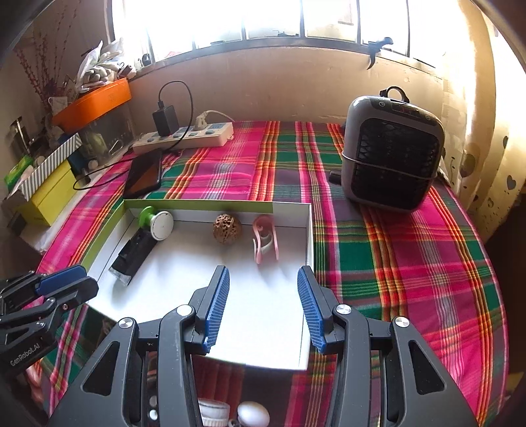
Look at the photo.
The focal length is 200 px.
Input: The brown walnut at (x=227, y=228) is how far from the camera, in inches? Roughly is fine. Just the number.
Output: 8
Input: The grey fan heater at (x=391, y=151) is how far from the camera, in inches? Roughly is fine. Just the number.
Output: 7
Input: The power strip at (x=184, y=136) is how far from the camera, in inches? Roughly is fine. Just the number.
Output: 15
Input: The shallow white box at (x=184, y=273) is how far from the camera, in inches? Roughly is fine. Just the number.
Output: 7
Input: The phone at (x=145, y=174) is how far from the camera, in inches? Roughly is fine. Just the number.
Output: 13
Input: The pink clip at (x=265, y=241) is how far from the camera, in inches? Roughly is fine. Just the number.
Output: 8
